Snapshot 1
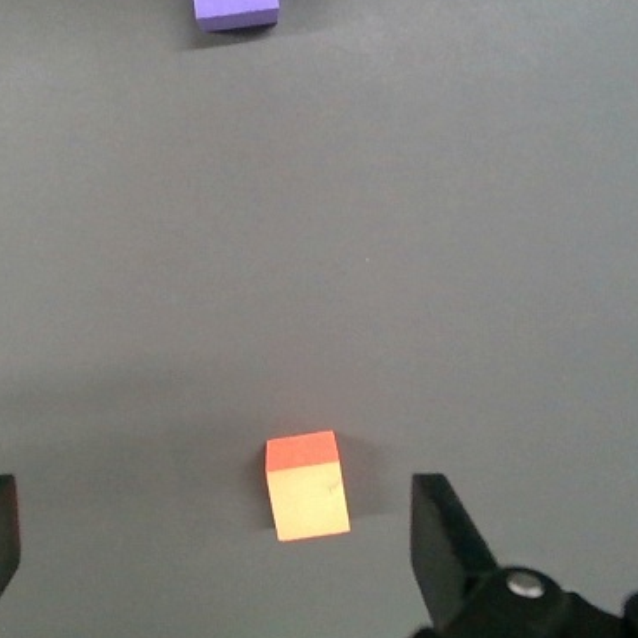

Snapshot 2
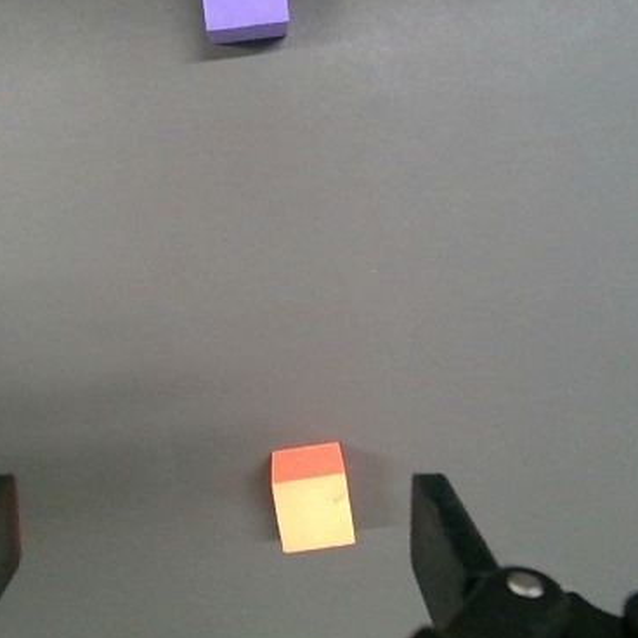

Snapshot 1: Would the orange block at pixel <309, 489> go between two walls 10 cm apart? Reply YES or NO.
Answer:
YES
